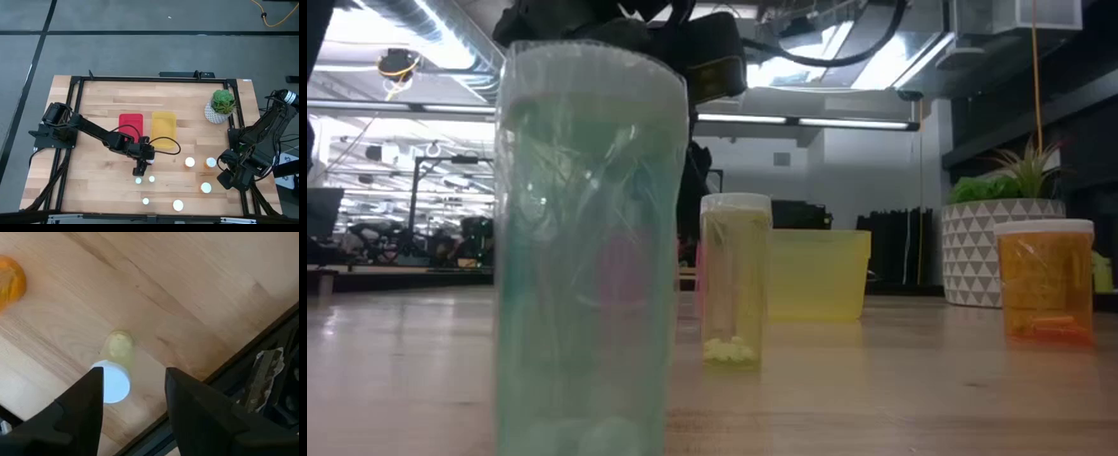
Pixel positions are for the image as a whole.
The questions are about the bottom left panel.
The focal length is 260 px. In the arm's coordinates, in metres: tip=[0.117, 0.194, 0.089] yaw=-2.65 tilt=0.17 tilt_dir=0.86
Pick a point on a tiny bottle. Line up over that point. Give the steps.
Tiny bottle: pixel (113, 374)
Going straight down, the gripper lands at: (147, 305)
Gap right in the image ≈ -0.016 m
Gap up in the image ≈ -0.022 m
Image right, in the arm's axes = (cos(yaw), sin(yaw)) = (cos(-2.65), sin(-2.65)) = (-0.882, -0.472)
Image up, in the arm's axes = (-sin(yaw), cos(yaw)) = (0.472, -0.882)
Move = gap right · image right + gap up · image up = -0.016 · (-0.882, -0.472) + (-0.022) · (0.472, -0.882) = (0.004, 0.027) m
Goal = tip + move = (0.117, 0.194) + (0.004, 0.027) = (0.121, 0.221) m
Distance to move = √(0.004² + 0.027²) = 0.027 m
Already lined up (within 0.02 m)? 0.027 ≥ 0.02, so no
